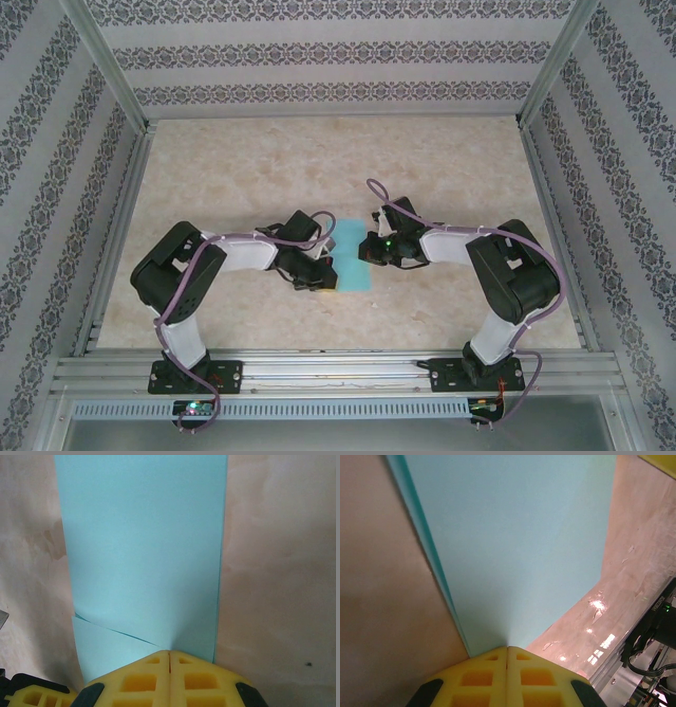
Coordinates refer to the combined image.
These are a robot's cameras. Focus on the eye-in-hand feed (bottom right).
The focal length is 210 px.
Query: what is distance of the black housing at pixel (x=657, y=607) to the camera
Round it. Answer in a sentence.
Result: The picture puts the black housing at pixel (x=657, y=607) at a depth of 32 cm.
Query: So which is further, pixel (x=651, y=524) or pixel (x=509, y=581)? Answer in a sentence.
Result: Measured from the camera, the farther of pixel (x=651, y=524) and pixel (x=509, y=581) is pixel (x=651, y=524).
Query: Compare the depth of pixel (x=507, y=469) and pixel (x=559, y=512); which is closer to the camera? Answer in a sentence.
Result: Pixel (x=507, y=469) and pixel (x=559, y=512) differ in depth, and the closer of them is pixel (x=507, y=469).
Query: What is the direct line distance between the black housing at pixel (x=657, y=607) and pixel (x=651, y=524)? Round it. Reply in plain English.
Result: Straight-line distance, the black housing at pixel (x=657, y=607) to pixel (x=651, y=524): 22 cm.
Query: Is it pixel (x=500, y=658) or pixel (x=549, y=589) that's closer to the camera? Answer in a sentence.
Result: Weighing pixel (x=500, y=658) against pixel (x=549, y=589) for camera distance, the nearer is pixel (x=500, y=658).
